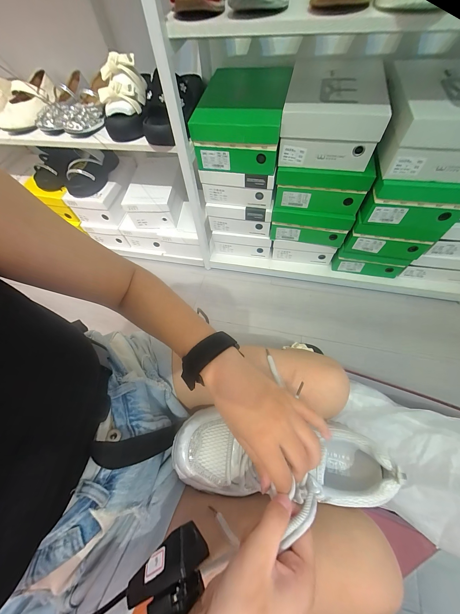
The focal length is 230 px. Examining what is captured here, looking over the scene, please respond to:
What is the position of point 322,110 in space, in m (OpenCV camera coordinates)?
(0.203, -0.431, 0.497)

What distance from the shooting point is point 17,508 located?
0.562ft

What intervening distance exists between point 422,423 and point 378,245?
497 millimetres

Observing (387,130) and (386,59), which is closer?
(387,130)

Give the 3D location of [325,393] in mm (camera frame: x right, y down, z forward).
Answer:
(127, 115, 302)

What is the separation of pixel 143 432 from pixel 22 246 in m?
0.230

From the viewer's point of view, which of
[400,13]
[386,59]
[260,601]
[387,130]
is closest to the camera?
[260,601]

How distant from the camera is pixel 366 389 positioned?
49.6 cm

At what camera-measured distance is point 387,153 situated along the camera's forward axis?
51.9 cm

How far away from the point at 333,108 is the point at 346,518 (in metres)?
0.717

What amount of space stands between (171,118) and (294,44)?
372 millimetres

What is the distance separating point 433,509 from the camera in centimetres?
33.8

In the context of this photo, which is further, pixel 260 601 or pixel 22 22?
pixel 22 22

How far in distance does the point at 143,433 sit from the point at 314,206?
0.696 meters

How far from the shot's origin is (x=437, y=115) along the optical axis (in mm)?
436

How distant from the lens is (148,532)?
26.7cm

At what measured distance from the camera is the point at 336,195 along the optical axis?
0.624 m

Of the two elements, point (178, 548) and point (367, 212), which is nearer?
point (178, 548)

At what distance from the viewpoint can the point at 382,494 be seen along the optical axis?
0.224 m

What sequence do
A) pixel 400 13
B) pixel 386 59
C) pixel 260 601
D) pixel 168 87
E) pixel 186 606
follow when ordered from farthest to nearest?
1. pixel 386 59
2. pixel 168 87
3. pixel 400 13
4. pixel 186 606
5. pixel 260 601

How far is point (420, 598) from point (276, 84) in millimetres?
1342

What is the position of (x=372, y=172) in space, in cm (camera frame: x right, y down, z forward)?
(35.5, -33.3, 56.3)

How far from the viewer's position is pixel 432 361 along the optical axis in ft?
2.363
